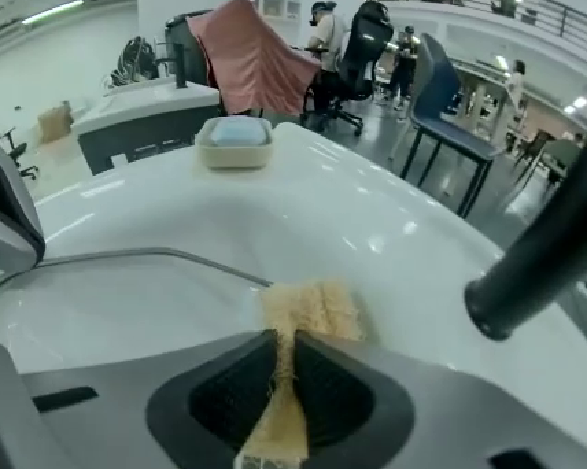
Operator: Which lies at a shorter distance from the camera: point [397, 106] or point [418, 240]?
a) point [418, 240]
b) point [397, 106]
Robot: a
Operator: How much distance separates the camera from point [312, 372]?
a) 6.2 inches
b) 3.6 inches
Robot: b
Operator: Is the distance from the camera to point [242, 257] greater than the distance to point [457, 329]?
a) No
b) Yes
Robot: b
Operator: What's the camera's distance to point [281, 78]?
a) 26.4 inches
b) 59.7 inches
c) 39.7 inches
Robot: c
Operator: Estimate the distance from the camera to point [146, 284].
a) 5.5 inches
b) 9.6 inches
Robot: a
Operator: Point [418, 240] to point [281, 78], how far?
a) 25.2 inches
b) 96.7 inches
c) 49.4 inches
Robot: c
